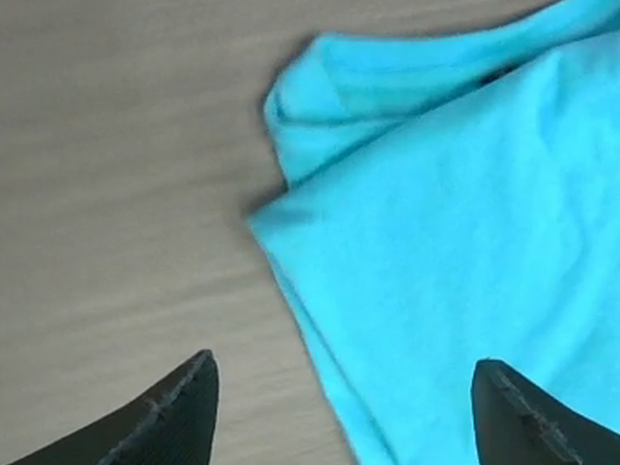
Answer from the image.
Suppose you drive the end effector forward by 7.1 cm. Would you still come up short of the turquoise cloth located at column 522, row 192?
Yep
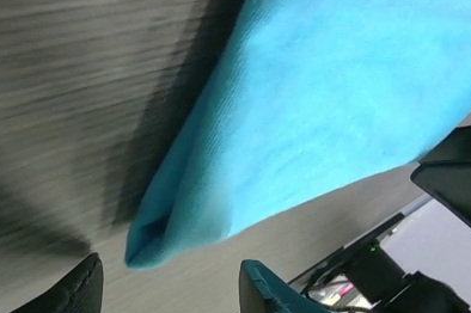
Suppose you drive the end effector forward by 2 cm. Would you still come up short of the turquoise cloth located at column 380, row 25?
Yep
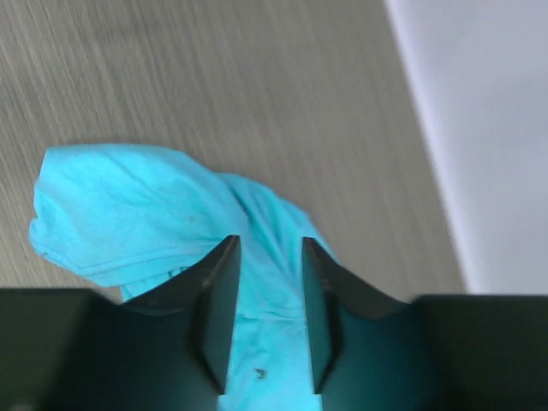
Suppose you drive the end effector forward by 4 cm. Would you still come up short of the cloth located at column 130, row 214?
Yep
